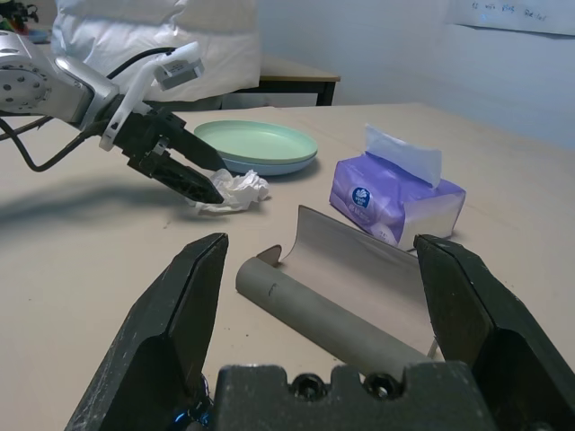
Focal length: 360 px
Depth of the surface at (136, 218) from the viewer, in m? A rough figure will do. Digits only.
0.35
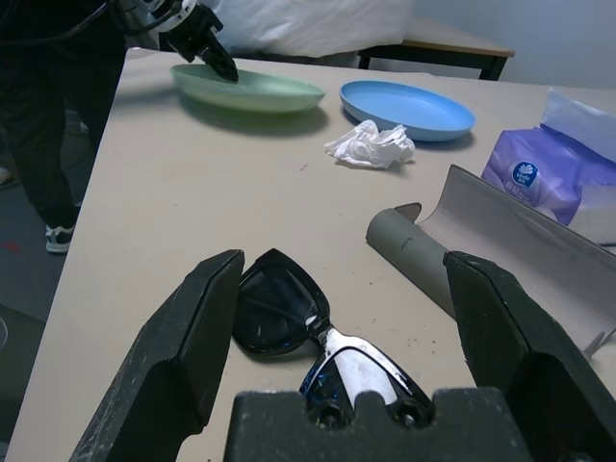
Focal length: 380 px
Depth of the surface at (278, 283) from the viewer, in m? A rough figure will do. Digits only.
0.21
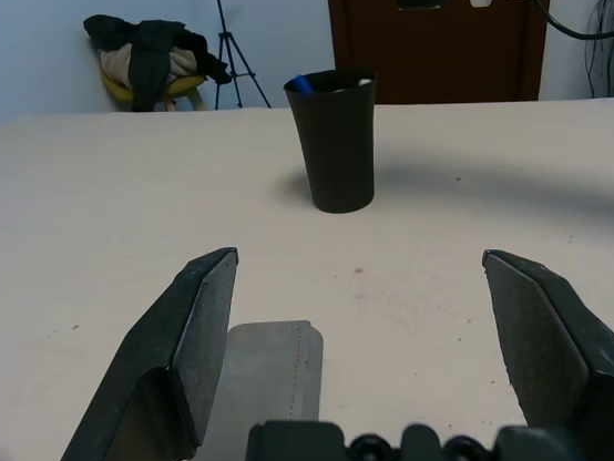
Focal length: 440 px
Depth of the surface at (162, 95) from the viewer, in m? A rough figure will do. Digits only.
1.57
